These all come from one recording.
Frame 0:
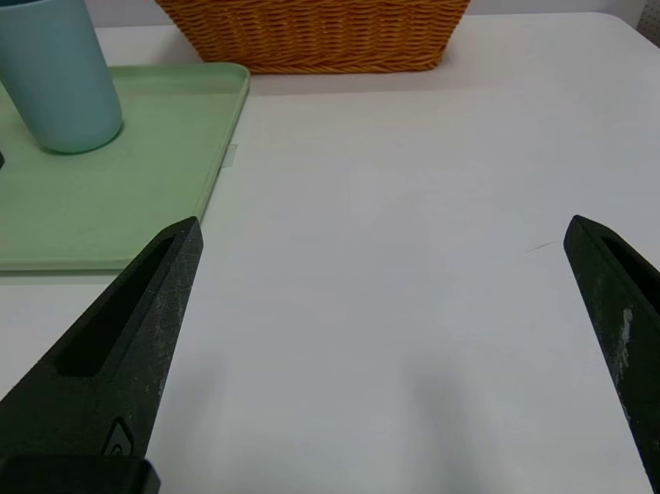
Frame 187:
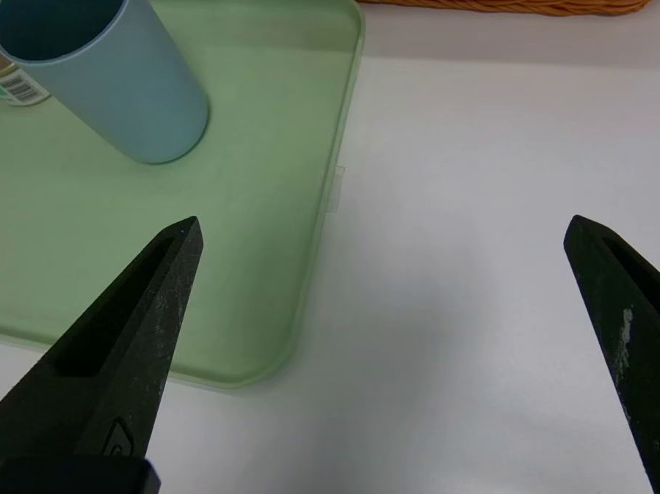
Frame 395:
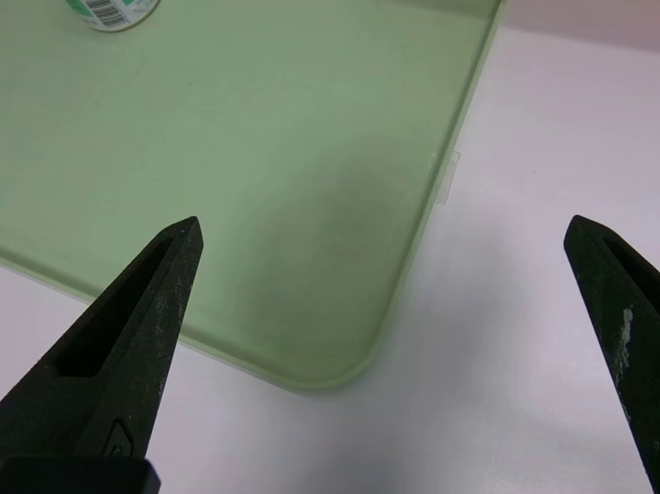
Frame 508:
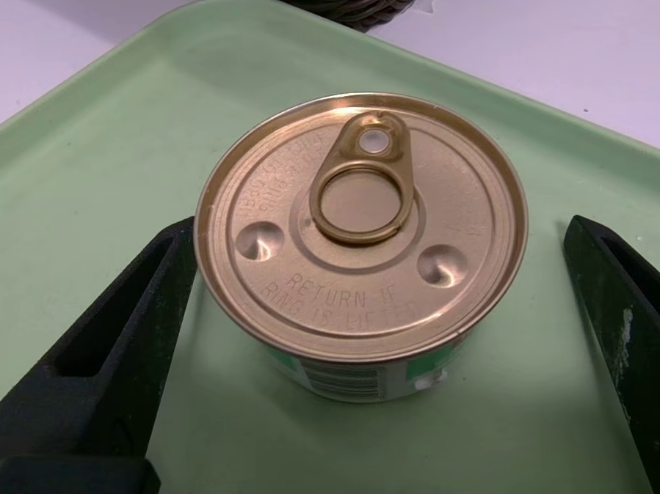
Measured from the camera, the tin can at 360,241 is 96 millimeters away.
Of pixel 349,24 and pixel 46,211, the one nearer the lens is pixel 46,211.
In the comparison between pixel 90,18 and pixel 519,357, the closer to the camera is pixel 519,357.
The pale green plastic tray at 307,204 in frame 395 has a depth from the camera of 253 millimeters.
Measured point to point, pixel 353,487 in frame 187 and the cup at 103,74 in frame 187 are 234 millimeters apart.
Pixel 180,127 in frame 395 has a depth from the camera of 285 millimeters.
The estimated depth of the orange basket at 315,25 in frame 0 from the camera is 410 millimeters.
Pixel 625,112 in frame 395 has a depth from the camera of 239 millimeters.
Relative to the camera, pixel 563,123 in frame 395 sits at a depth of 243 millimeters.
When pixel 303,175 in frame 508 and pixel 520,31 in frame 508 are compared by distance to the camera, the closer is pixel 303,175 in frame 508.
